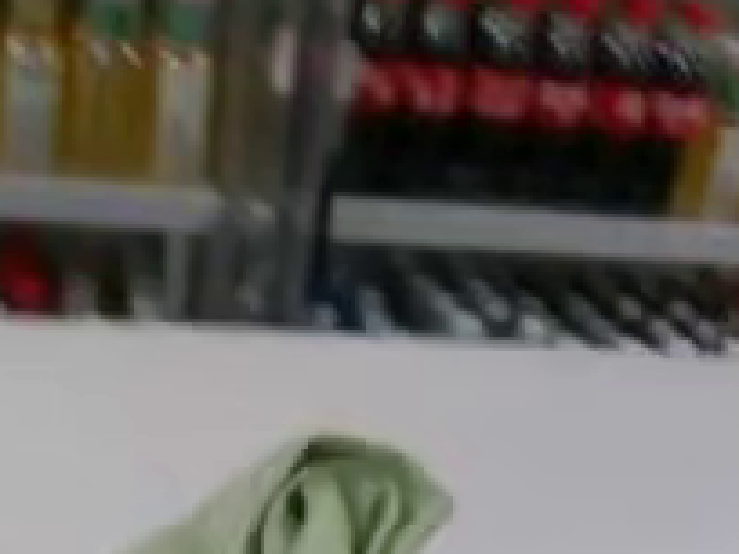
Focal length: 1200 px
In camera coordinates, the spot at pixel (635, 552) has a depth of 520 millimetres.
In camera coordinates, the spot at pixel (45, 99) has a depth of 1105 millimetres.
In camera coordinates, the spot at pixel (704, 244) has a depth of 1373 millimetres.
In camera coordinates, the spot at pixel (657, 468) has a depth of 604 millimetres.
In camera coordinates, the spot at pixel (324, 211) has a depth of 1113 millimetres.
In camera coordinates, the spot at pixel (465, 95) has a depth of 1263 millimetres.
